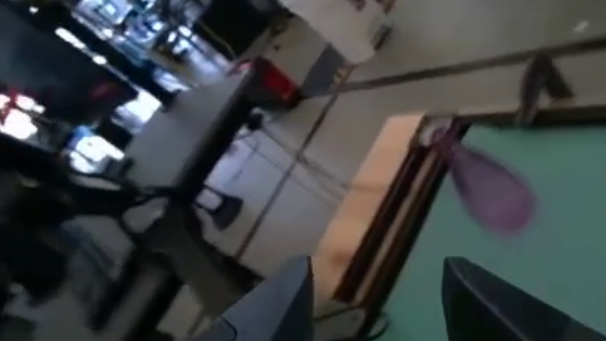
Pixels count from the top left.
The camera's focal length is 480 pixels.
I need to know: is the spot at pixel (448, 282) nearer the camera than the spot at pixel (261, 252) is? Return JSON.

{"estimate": true}

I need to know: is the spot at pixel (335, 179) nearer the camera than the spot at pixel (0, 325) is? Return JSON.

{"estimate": false}

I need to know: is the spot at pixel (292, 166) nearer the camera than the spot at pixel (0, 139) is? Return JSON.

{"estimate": false}

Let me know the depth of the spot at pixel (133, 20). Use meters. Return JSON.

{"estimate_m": 4.72}

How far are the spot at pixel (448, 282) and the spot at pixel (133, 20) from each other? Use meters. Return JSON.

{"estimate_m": 5.10}

